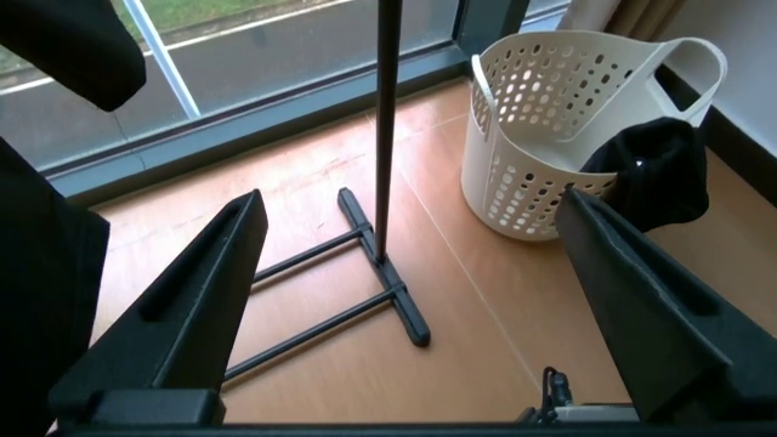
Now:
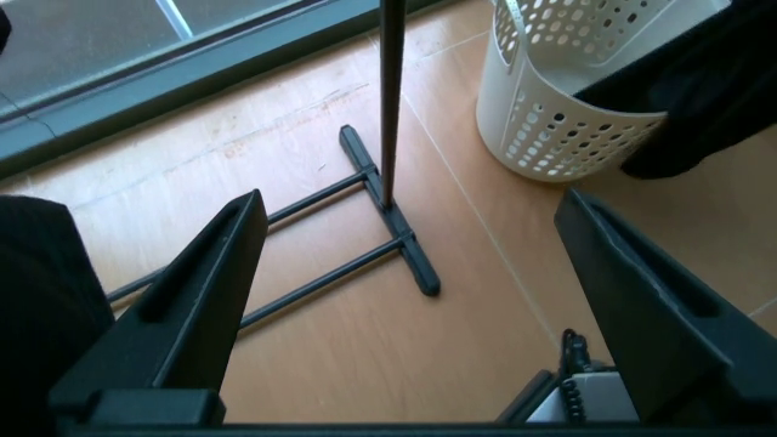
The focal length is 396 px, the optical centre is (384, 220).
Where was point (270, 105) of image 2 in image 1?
[276, 170]
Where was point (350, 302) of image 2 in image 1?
[343, 351]
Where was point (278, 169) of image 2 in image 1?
[281, 225]
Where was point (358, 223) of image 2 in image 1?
[353, 277]
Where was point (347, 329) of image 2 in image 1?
[340, 378]
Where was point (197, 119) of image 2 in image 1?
[209, 181]
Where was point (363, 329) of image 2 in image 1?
[355, 378]
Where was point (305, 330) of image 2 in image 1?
[298, 379]
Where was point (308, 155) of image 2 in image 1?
[309, 214]
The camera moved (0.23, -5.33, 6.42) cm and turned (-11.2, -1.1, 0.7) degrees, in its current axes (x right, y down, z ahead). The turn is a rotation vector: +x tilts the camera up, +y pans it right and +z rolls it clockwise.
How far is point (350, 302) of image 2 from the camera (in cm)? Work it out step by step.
Match in image 1: (343, 351)
Lens distortion: small
Without the rotation = (343, 351) rotated by (11.2, 1.1, -0.7) degrees = (353, 270)
Shift in y = 270 − 302 = -32 px
Pixels from centre = 270 − 220 = 50 px
Depth = (focal length × move down − pixels from centre × move ahead) ÷ shift = (396 × (-5.33) − 50 × 6.42) ÷ (-32) = (-2110.68 − 321) ÷ (-32) = -2431.68 ÷ (-32) = 76.0 cm
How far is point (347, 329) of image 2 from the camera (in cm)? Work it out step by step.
Match in image 1: (340, 378)
Lens distortion: small
Without the rotation = (340, 378) rotated by (11.2, 1.1, -0.7) degrees = (351, 294)
Shift in y = 294 − 329 = -35 px
Pixels from centre = 294 − 220 = 74 px
Depth = (focal length × move down − pixels from centre × move ahead) ÷ shift = (396 × (-5.33) − 74 × 6.42) ÷ (-35) = (-2110.68 − 475.08) ÷ (-35) = -2585.76 ÷ (-35) = 73.9 cm
